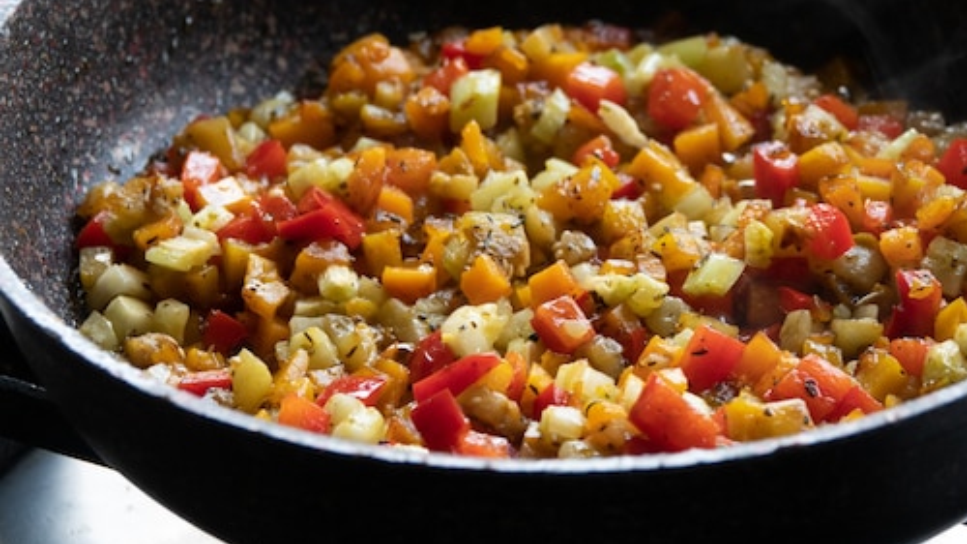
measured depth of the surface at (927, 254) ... 57 cm
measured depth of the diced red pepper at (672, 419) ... 49 cm
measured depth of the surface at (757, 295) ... 57 cm
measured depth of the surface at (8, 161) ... 56 cm
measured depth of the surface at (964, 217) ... 57 cm
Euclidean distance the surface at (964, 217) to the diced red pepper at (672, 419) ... 11 cm
